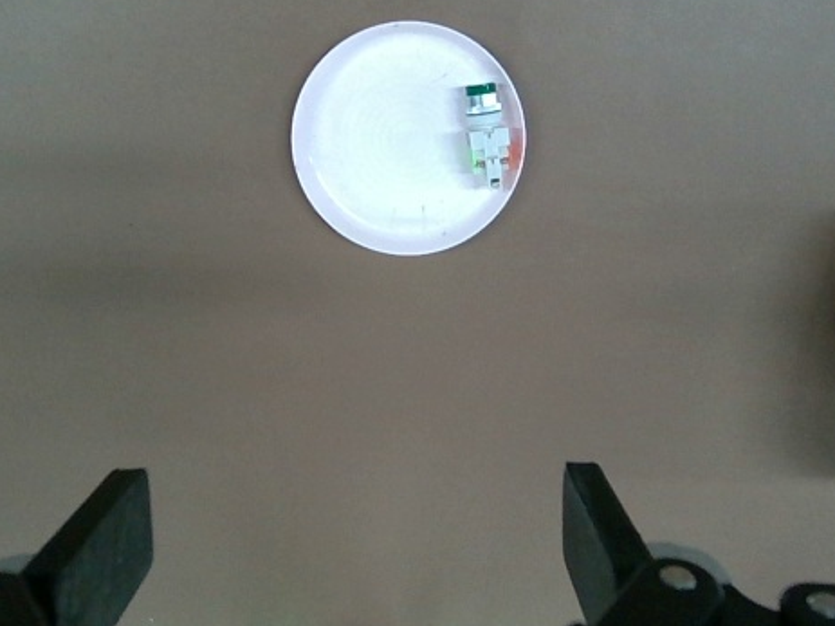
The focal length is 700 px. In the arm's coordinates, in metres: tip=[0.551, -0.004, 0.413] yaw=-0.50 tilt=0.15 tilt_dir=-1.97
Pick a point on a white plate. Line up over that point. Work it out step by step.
White plate: pixel (386, 175)
Where the gripper would land: (385, 173)
Offset right in the picture: about 0.000 m
Offset up in the picture: about -0.002 m
Picture right, in the arm's axes = (cos(yaw), sin(yaw)) = (cos(-0.50), sin(-0.50)) = (0.878, -0.479)
Picture up, in the arm's axes = (-sin(yaw), cos(yaw)) = (0.479, 0.878)
Move = offset right * picture right + offset up * picture up = 0.000 * (0.878, -0.479) + (-0.002) * (0.479, 0.878) = (-0.001, -0.002) m
Target = tip + move = (0.551, -0.004) + (-0.001, -0.002) = (0.550, -0.006) m
Length of the move = sqrt((-0.001)^2 + (-0.002)^2) = 0.002 m
Lined up already (within 0.02 m)? 0.002 < 0.02, so yes
